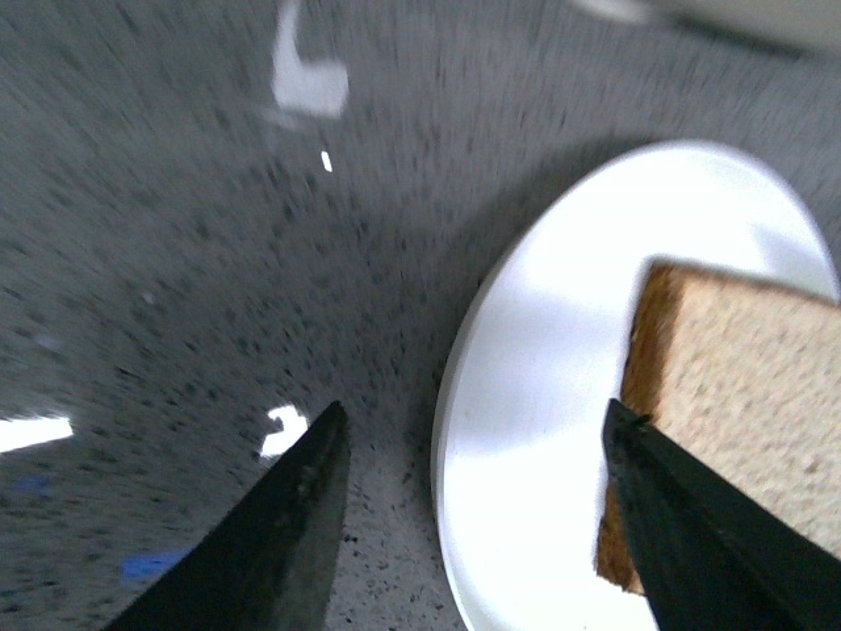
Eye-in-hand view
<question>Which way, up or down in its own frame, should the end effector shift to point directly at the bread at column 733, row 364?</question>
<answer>down</answer>
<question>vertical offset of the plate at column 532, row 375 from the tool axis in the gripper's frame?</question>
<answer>down: 2.3 centimeters</answer>
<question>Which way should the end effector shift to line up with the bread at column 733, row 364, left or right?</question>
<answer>right</answer>
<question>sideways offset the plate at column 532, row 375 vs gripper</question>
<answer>right: 2.3 centimeters</answer>
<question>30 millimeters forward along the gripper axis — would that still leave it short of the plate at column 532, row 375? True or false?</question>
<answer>true</answer>
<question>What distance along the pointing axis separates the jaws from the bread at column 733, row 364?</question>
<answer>5.9 centimeters</answer>
